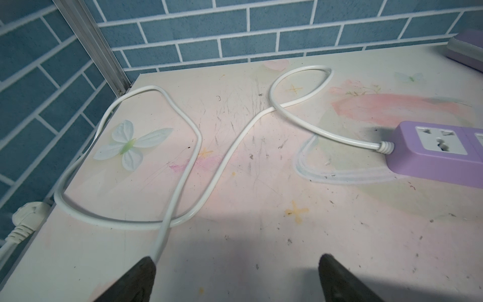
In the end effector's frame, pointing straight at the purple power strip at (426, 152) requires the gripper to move up.
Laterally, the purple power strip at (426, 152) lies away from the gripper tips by 18.7 cm right.
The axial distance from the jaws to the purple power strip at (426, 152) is 8.9 cm.
